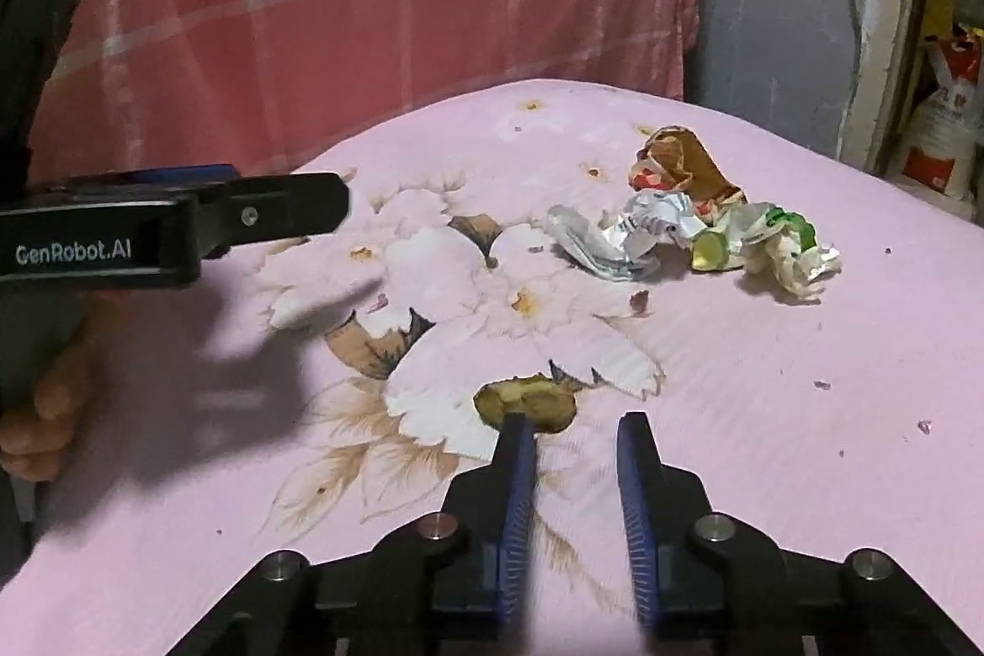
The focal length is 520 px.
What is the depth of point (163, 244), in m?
0.084
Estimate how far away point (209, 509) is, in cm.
10.8
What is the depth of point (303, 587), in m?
0.063
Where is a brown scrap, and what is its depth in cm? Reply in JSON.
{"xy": [551, 403], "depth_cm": 12.9}
